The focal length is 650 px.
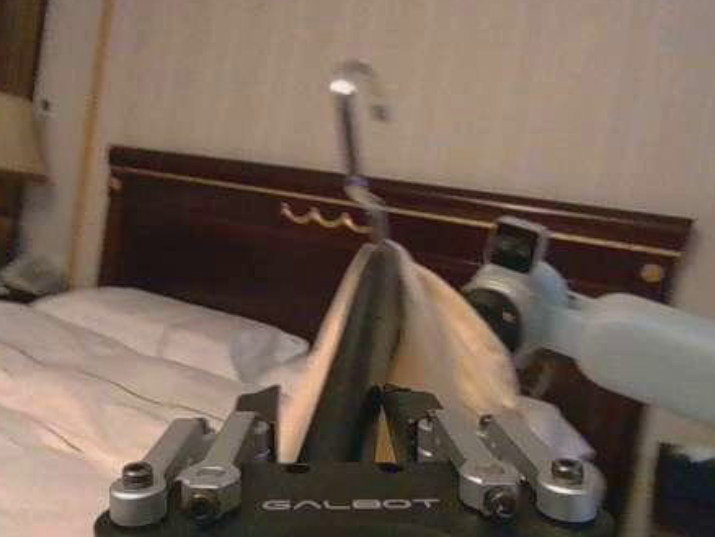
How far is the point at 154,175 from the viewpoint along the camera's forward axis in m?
2.33

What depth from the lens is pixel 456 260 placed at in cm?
188.5

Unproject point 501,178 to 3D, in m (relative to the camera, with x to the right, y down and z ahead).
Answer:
(0.411, -0.259, 1.890)

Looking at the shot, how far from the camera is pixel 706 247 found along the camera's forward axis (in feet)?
5.56

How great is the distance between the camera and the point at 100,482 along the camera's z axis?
94.7 centimetres

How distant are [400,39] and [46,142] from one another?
1.62 m

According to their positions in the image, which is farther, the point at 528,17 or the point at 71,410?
the point at 528,17

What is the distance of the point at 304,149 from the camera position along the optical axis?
214.1cm

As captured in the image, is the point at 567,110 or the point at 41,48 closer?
the point at 567,110

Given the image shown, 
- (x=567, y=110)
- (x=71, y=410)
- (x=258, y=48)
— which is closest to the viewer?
(x=71, y=410)

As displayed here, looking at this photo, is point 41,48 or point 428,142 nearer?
point 428,142

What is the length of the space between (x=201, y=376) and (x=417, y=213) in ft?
2.81

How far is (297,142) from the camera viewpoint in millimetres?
2150

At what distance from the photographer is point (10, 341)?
144.1 cm

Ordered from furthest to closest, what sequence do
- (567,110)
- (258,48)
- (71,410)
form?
(258,48)
(567,110)
(71,410)

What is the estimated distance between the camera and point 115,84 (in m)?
2.49

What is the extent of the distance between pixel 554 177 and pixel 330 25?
2.888 feet

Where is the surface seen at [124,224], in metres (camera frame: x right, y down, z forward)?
(-0.894, -0.170, 2.398)

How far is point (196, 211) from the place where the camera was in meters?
2.25

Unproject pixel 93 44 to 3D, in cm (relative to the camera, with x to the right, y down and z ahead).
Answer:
(-108.6, -92.4, 254.2)

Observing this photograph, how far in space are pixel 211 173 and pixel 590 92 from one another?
1.23 metres

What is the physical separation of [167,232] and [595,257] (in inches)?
56.64

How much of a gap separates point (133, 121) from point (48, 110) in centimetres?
51.1
